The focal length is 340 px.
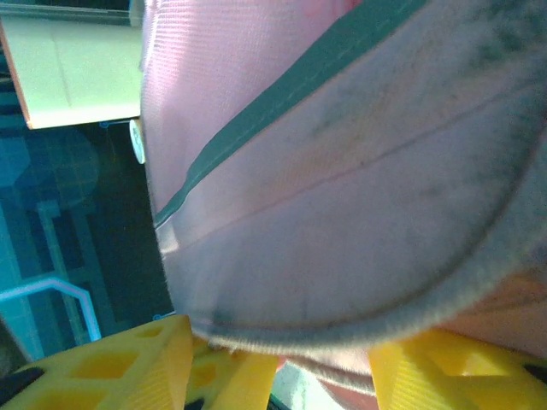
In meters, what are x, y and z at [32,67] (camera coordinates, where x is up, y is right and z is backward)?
(0.170, -0.292, -0.400)

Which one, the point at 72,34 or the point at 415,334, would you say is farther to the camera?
the point at 72,34

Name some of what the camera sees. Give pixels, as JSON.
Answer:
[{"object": "bag", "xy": [342, 214]}]

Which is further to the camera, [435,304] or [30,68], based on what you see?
[30,68]

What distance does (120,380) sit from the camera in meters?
0.06

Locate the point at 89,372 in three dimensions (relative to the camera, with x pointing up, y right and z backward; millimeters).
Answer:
(-34, -39, -69)

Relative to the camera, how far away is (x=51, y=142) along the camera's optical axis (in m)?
0.65

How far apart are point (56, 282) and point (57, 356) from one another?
68.6 cm

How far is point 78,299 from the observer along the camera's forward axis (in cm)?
64.8

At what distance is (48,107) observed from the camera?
42.0 cm

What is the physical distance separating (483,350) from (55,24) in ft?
1.75

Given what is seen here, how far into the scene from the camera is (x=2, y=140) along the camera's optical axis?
0.62 metres

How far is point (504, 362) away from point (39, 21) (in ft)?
1.77

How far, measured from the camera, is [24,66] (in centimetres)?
39.4

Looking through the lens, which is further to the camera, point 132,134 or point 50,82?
point 132,134

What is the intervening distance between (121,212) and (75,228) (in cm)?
9.0

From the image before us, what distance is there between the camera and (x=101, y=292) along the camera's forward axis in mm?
668

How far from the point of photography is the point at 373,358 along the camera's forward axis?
8.7 cm
